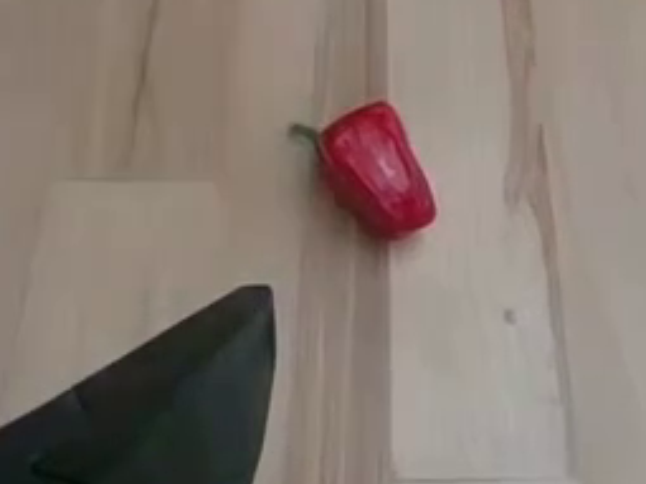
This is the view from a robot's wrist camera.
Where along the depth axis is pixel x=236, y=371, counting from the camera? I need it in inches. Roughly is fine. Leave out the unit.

4

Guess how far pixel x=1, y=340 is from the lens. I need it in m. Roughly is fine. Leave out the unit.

0.22

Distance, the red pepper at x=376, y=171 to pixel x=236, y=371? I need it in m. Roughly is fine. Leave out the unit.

0.13

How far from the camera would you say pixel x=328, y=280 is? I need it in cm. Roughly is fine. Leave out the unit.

23

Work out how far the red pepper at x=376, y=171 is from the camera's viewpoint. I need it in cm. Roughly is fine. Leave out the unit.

22

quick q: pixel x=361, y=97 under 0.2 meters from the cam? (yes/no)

no

